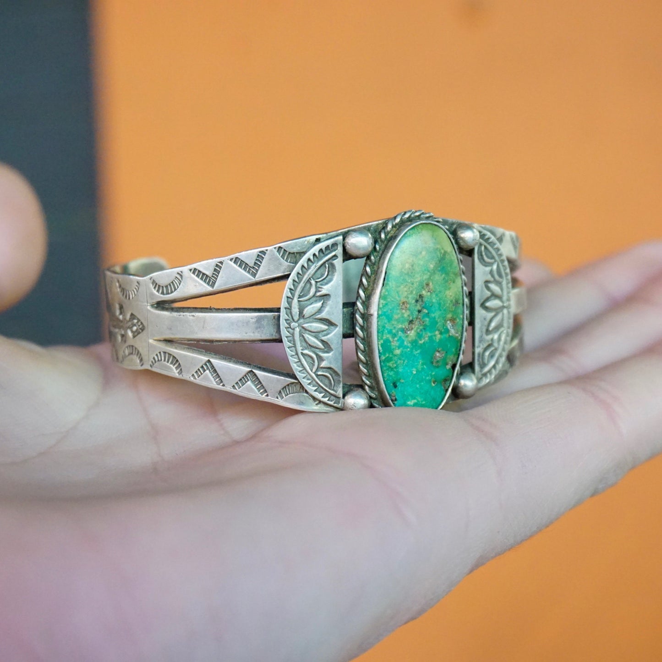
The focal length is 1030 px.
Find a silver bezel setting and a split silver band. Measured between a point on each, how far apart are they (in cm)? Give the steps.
Silver bezel setting: pixel (374, 293), depth ~ 13.6 cm
Split silver band: pixel (325, 316), depth ~ 13.7 cm
Offset in the image plane ~ 0.7 cm
Depth offset = 13.7 - 13.6 = 0.1 cm
Distance = sqrt(offset in the image plane**2 + depth offset**2) = sqrt(0.7**2 + 0.1**2) = 0.7 cm
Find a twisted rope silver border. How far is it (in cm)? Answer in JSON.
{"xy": [367, 290], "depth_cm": 13.7}
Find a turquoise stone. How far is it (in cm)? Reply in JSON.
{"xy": [420, 317], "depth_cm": 14.1}
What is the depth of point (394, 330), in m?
0.139
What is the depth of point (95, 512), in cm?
10.7
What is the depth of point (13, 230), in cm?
15.3
